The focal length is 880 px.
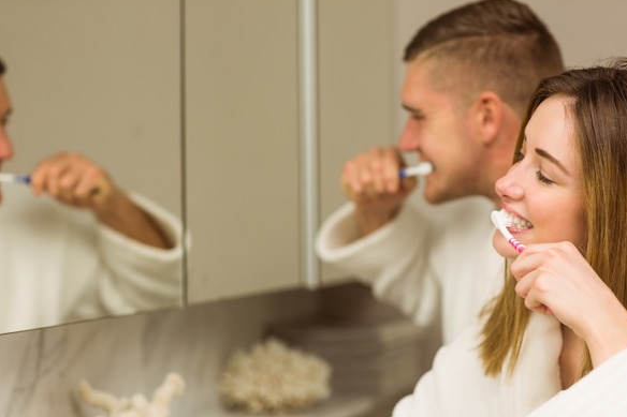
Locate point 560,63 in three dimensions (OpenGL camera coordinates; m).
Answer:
(0.36, 0.21, -1.28)

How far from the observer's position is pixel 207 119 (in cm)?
149

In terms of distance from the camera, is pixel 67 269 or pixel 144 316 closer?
pixel 67 269

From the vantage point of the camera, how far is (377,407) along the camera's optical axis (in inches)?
72.2

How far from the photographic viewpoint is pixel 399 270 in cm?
157

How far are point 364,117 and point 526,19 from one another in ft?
1.48

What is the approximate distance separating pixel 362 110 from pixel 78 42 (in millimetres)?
614

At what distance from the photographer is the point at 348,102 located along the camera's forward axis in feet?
5.59

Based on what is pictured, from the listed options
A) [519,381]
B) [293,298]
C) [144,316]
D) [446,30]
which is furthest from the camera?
[293,298]

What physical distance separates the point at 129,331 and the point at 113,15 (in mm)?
553

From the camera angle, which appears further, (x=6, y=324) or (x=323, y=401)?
(x=323, y=401)

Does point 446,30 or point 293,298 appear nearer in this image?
point 446,30

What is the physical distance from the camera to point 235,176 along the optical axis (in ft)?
5.14

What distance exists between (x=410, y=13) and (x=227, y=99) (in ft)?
1.17

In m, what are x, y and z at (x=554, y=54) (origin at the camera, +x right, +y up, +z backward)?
(0.35, 0.23, -1.29)

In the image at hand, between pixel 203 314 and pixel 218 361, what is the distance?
0.11 meters

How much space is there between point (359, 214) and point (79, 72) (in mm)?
550

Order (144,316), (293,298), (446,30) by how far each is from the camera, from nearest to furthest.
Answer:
(446,30) → (144,316) → (293,298)

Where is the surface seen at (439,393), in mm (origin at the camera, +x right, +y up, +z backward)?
(177, -260, -1229)

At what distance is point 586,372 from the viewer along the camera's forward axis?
3.37 feet

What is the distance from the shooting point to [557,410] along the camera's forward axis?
3.07ft

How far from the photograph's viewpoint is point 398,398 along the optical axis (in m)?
1.91

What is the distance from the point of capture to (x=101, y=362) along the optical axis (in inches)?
57.0
